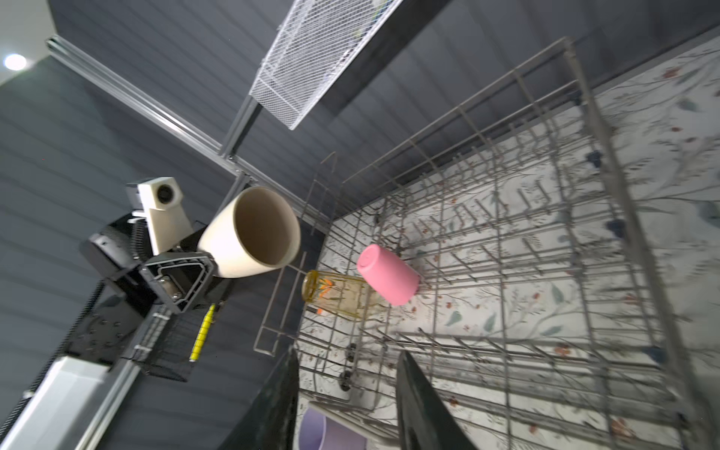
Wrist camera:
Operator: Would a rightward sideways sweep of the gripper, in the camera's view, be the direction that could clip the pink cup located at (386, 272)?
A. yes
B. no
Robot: A
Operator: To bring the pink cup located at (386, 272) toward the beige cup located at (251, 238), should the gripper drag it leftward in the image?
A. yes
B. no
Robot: A
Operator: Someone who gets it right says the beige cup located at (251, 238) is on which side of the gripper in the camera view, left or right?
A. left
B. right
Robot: A
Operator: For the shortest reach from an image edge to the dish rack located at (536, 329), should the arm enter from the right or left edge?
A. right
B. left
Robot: A
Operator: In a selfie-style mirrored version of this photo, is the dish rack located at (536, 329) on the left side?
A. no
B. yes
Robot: B
